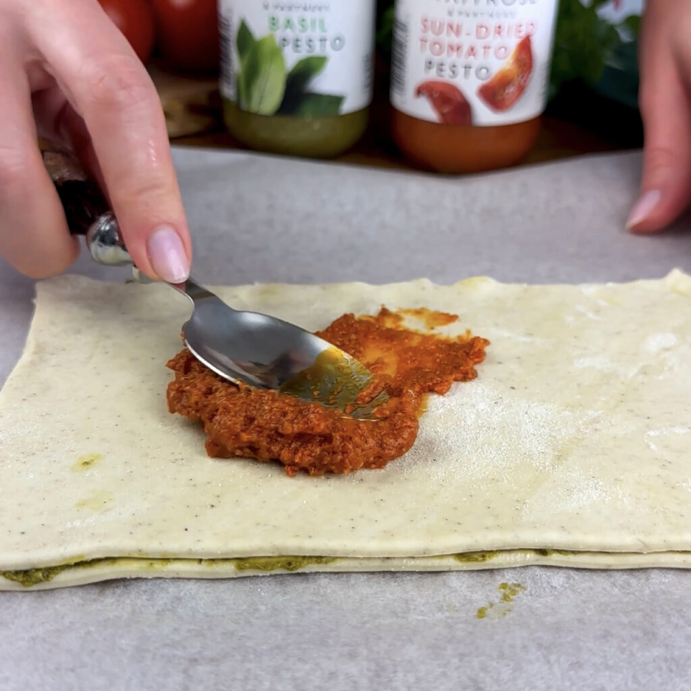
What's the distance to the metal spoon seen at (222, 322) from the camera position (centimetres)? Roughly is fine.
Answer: ~34 cm
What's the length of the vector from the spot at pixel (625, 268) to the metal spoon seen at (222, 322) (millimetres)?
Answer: ~164 mm
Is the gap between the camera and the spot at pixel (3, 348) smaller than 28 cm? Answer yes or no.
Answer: no
